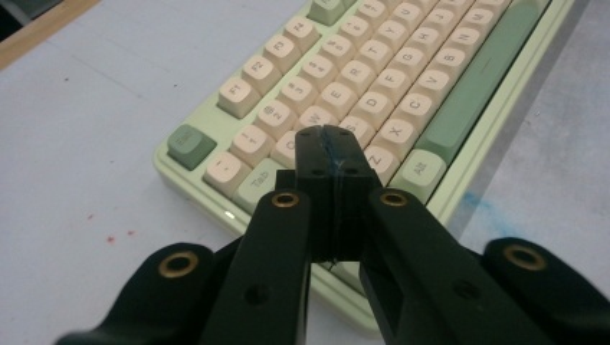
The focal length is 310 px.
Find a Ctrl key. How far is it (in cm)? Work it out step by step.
Position in the image: (192, 145)
Endpoints: (174, 131), (202, 158)
Apparent size = √((202 - 174)² + (158 - 131)²) = 39 px
Actual size ≈ 1.9 cm
Distance from the camera = focal length × actual size / apparent size = 310 × 1.9 / 39 = 15.1 cm
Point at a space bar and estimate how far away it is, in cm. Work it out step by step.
Position in the image: (448, 130)
Endpoints: (469, 67), (497, 84)
Apparent size = √((497 - 469)² + (84 - 67)²) = 33 px
Actual size ≈ 1.6 cm
Distance from the camera = focal length × actual size / apparent size = 310 × 1.6 / 33 = 15.0 cm
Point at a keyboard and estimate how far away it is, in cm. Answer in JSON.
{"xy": [407, 71], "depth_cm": 16.8}
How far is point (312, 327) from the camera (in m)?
0.139
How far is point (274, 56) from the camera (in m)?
0.177
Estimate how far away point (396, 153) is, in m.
0.146
